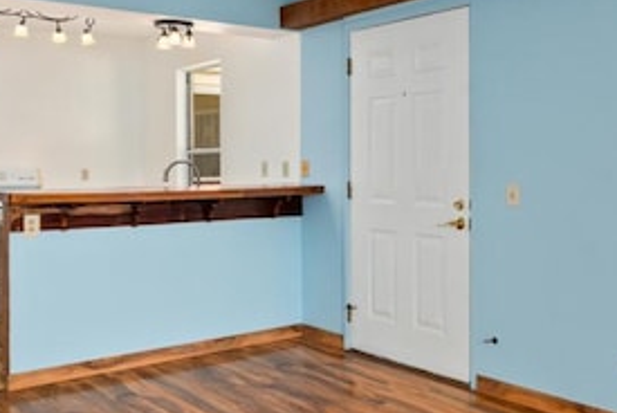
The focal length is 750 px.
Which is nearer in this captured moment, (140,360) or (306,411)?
(306,411)

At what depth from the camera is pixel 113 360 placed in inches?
195

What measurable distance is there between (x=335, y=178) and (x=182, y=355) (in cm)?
152

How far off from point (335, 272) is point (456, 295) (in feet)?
3.97

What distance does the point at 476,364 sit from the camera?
13.4 feet

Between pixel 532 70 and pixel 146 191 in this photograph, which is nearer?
pixel 532 70

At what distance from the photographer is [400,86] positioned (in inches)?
182

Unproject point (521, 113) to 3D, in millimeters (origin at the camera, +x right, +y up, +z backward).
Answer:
(1104, 486, -3789)

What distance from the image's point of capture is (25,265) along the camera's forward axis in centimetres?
474

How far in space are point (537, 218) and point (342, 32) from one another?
209 cm

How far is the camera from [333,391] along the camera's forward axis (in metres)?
4.23

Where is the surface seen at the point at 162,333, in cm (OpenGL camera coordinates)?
(-90, -82, -514)

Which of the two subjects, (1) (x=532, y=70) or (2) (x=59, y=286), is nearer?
(1) (x=532, y=70)

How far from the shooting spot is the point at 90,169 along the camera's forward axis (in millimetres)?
7646

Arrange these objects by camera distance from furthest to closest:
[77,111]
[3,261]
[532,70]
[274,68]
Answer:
1. [77,111]
2. [274,68]
3. [3,261]
4. [532,70]

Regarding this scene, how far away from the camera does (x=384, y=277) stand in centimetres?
479

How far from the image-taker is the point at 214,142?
299 inches

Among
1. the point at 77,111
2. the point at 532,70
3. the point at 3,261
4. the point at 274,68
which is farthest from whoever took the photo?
the point at 77,111

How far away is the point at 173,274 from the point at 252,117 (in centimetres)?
169

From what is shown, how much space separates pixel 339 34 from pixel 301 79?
586 millimetres

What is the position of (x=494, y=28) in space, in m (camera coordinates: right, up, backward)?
(1.00, 0.96, -3.95)

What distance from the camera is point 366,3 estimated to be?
15.2ft

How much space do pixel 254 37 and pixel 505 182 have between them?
2668 mm
